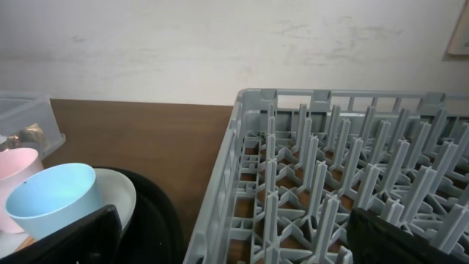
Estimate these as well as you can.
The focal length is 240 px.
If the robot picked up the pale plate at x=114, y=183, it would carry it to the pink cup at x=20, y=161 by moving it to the left in the frame.
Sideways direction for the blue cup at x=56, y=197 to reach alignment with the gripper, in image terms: right.
